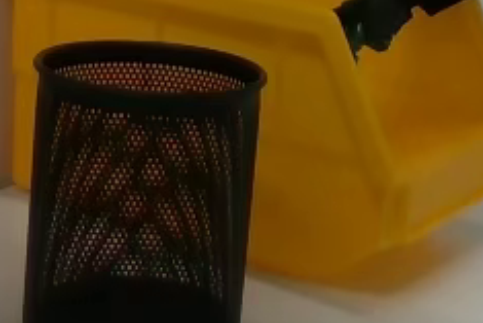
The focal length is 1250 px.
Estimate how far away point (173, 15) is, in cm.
53.6
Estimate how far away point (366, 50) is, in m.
0.635
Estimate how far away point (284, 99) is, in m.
0.514
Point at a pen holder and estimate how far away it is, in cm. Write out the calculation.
Position in the image: (144, 210)
Opposite edges: (30, 208), (250, 219)
Span in the image = √((250 - 30)² + (219 - 208)²) = 220 px
Real span ≈ 7.7 cm
Depth = focal length · real span / span in the image = 1250 · 7.7 / 220 = 43.8 cm
